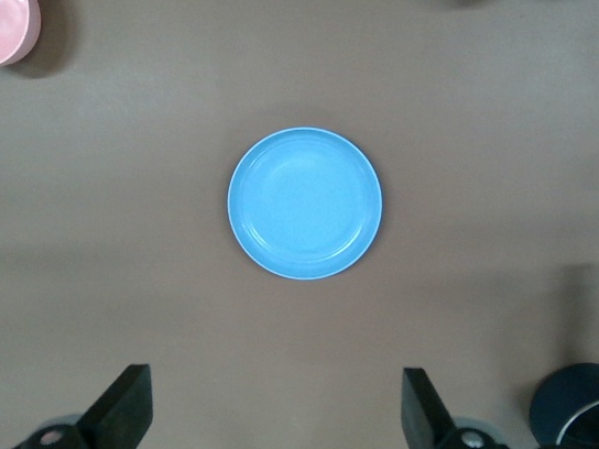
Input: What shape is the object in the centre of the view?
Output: It is round.
Input: Could you tell me how far apart point (111, 390) and the blue plate located at (305, 203) really are in inches? Spell it out.
Output: eighteen inches
Input: The blue plate located at (305, 203) is less than 10 inches from camera, true? Write 1 for yes and 0 for no.
Output: 0
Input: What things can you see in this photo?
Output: I can see a blue plate, part of a pink object, part of a dark rounded object and two dark gripper fingers on a greyish surface.
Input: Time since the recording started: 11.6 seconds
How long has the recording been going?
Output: The recording has been going for 11.6 seconds.
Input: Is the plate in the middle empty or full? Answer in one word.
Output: Empty
